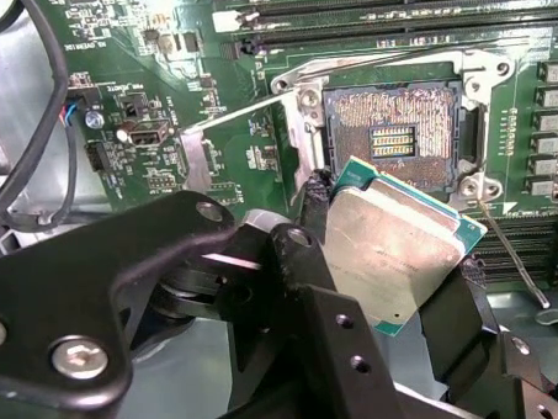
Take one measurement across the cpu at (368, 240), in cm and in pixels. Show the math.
Real size: about 4.0 cm
Edges: (326, 216), (440, 283)
Size in pixels = sqrt((440 - 326)^2 + (283 - 216)^2) = 132 px
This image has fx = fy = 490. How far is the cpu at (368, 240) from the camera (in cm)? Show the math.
Distance = focal length * real size / size in pixels = 490 * 4.0 / 132 = 14.8 cm
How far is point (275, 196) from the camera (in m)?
0.239
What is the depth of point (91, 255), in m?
0.079
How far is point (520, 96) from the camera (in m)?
0.210
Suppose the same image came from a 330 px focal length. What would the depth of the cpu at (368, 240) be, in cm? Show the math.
Distance = focal length * real size / size in pixels = 330 * 4.0 / 132 = 10.0 cm
